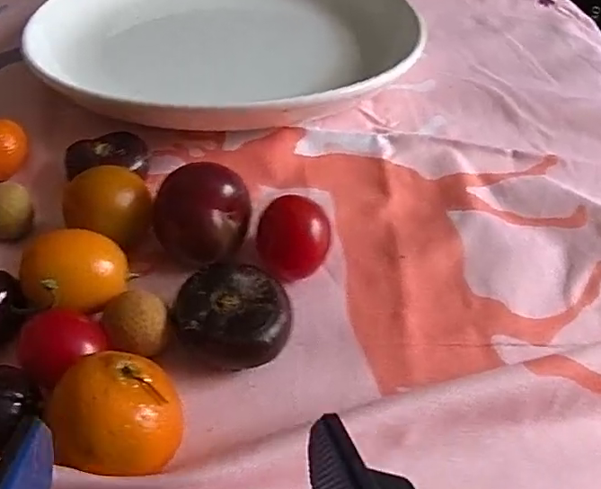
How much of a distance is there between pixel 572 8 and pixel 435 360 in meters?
0.440

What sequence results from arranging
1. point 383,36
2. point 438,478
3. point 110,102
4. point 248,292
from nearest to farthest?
point 438,478, point 248,292, point 110,102, point 383,36

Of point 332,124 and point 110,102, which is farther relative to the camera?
point 332,124

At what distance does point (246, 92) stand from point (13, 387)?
21.2 centimetres

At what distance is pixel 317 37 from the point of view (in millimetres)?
362

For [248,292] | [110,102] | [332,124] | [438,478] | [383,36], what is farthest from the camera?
[383,36]

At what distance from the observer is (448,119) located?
309 millimetres

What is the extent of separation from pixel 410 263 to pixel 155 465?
0.135 m

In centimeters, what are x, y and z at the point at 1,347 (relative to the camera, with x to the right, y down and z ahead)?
(-11.0, 3.8, 18.0)

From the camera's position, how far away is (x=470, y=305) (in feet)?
0.716

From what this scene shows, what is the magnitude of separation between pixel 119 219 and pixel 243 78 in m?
0.145

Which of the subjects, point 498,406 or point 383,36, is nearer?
point 498,406

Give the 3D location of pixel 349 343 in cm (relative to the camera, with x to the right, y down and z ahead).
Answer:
(1.9, 3.6, 20.3)

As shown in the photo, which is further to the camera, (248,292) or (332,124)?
(332,124)

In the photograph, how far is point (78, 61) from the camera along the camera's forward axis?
321mm

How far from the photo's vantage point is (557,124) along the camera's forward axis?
315 millimetres

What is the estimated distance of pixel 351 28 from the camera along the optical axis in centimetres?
37.1

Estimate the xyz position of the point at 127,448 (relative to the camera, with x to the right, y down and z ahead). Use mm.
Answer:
(-46, 56, 138)

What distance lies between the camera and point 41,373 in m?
0.162

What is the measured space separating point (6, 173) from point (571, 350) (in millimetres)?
265

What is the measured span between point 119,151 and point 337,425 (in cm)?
18.6

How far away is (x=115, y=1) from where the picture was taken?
0.377m

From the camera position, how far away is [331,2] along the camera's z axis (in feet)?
1.285
